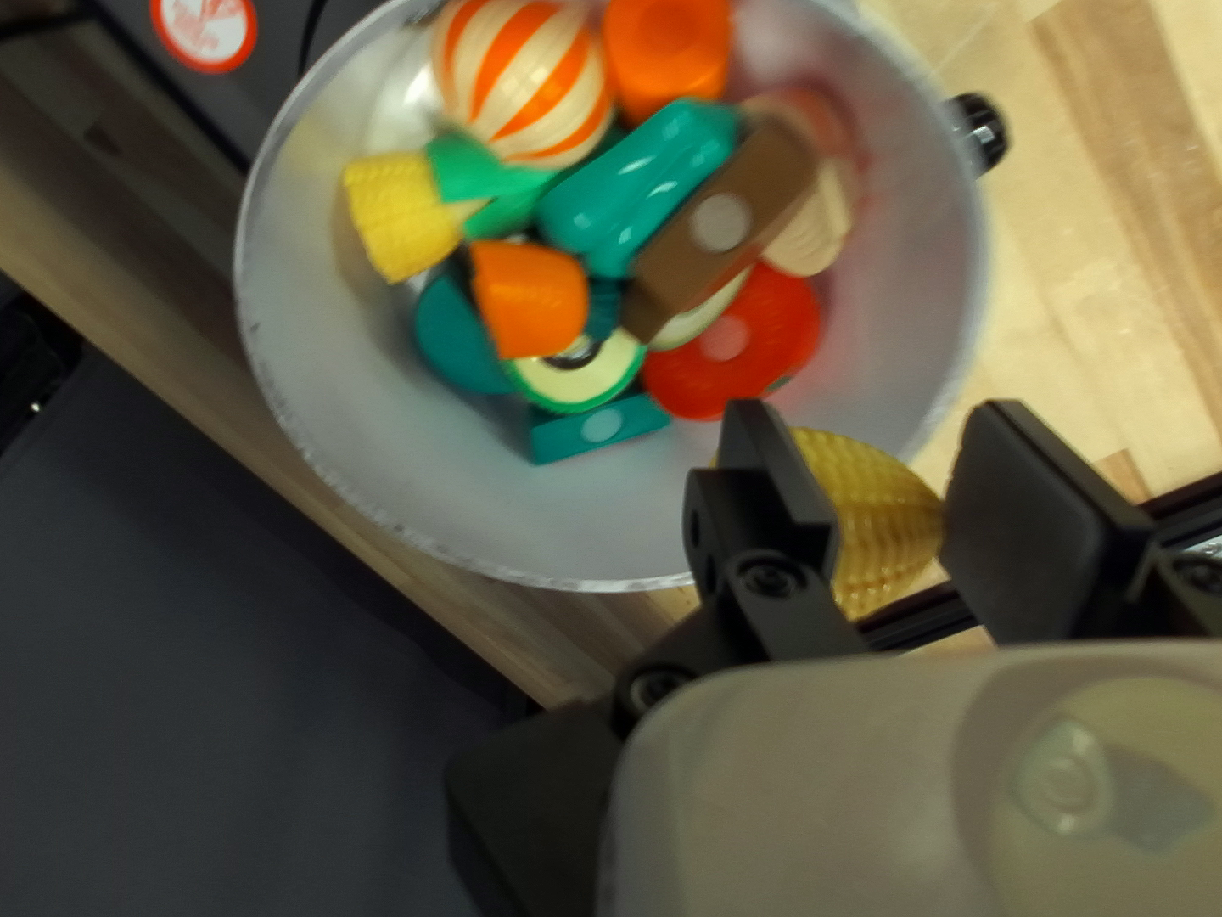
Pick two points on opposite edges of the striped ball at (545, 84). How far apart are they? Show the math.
Actual size ≈ 4.5 cm
Endpoints: (435, 84), (607, 84)
Size in the image = 607 − 435 = 172 px
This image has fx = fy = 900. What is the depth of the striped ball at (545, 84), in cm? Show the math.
Depth = focal length × actual size / size in the image = 900 × 4.5 / 172 = 23.5 cm
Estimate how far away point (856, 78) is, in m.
0.22
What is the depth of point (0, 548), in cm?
43.9
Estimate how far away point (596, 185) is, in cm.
24.7
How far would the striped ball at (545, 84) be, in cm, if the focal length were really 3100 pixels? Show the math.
Depth = focal length × actual size / size in the image = 3100 × 4.5 / 172 = 81.1 cm
